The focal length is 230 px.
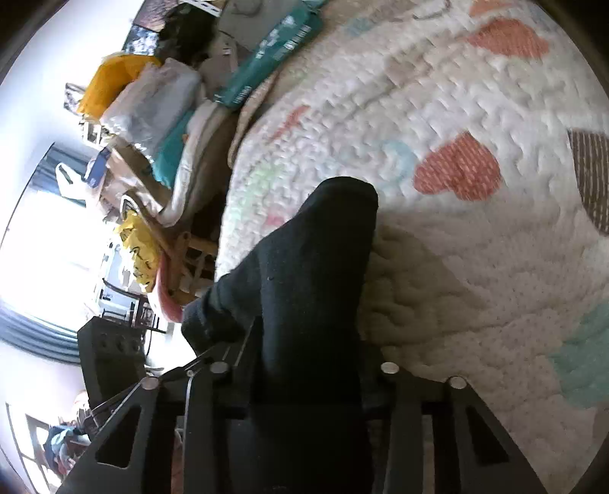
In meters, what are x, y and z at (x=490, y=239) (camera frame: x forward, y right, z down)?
(0.096, 0.103, -0.012)

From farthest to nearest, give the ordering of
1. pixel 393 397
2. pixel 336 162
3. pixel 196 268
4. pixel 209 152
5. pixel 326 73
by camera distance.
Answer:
pixel 196 268 > pixel 209 152 > pixel 326 73 > pixel 336 162 > pixel 393 397

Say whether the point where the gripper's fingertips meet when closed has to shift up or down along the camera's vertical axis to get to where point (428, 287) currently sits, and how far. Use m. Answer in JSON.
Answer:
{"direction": "up", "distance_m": 0.022}

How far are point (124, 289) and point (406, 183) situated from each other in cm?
217.3

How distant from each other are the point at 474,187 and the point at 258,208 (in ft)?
0.789

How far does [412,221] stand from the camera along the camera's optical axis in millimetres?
139

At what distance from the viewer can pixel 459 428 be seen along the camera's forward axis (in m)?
0.043

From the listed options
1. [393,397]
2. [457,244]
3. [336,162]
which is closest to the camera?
[393,397]

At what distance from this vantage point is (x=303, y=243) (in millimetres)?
108

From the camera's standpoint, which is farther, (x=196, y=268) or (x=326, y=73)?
(x=196, y=268)

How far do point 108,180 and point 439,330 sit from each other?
1.153 m

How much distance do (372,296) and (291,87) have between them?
0.463 metres

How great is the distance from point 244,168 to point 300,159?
15.9 cm

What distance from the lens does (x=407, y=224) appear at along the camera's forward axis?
0.464 ft

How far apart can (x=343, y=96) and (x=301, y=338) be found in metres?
0.263

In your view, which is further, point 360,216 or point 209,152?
point 209,152

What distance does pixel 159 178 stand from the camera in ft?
2.043

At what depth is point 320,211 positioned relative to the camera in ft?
0.377

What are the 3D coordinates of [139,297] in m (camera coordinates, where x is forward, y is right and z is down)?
(1.717, -1.452, 0.324)

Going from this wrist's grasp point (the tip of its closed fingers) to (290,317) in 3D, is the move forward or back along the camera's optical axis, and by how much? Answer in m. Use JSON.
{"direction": "back", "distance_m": 0.031}

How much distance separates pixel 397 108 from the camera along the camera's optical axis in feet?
0.551

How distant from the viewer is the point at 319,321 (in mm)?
96

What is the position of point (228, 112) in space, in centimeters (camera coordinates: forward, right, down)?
(47.8, -18.3, -37.3)

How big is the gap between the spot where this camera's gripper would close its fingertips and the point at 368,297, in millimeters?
48

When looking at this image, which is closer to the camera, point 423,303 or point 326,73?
point 423,303

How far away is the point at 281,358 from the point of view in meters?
0.091

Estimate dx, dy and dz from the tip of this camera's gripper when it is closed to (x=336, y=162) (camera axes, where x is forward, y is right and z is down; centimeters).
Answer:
(8.2, 3.3, -13.2)
